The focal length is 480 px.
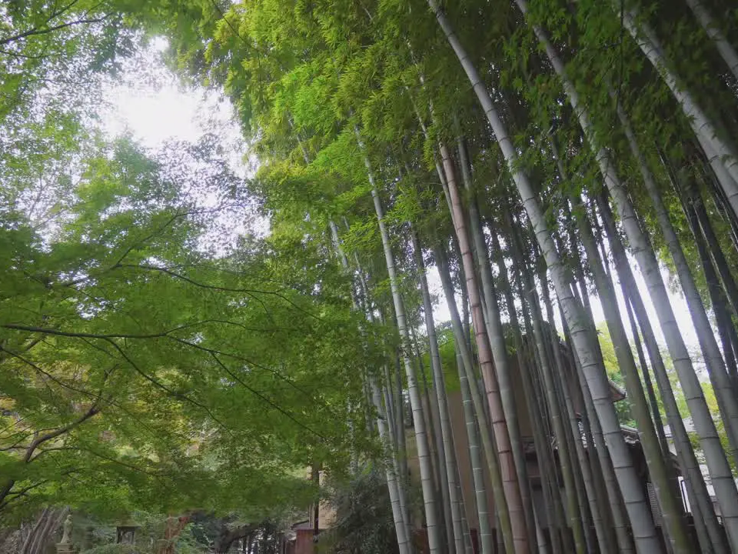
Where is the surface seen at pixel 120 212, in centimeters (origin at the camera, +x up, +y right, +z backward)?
(46, -178, -345)

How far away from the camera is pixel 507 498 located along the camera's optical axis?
2965 mm

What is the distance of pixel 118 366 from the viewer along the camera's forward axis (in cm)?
400

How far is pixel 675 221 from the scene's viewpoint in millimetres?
4346

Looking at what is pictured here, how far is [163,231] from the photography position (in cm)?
332

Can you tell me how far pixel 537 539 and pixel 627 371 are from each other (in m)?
2.24

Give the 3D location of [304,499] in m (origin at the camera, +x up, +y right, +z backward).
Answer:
(-2.96, -0.85, -6.37)

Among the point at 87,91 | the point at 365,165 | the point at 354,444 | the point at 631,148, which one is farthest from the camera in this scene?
the point at 365,165

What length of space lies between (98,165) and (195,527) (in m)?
12.6

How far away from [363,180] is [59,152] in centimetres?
294

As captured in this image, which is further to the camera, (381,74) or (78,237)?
(381,74)

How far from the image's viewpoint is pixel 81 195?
13.7ft

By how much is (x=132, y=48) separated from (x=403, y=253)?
4030 mm

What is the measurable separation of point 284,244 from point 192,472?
267 cm

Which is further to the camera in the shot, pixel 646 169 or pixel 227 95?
pixel 227 95

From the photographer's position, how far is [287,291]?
13.5 ft

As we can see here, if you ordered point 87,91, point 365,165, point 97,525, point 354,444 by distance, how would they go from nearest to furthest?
point 87,91 < point 354,444 < point 365,165 < point 97,525

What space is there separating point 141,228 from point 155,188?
1.31 feet

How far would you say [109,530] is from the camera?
494 inches

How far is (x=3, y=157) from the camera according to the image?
3.60 meters

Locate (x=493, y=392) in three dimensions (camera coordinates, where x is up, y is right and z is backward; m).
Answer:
(-0.75, 0.81, -3.10)

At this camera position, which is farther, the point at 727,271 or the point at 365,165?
the point at 365,165

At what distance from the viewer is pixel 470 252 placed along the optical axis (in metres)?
3.46
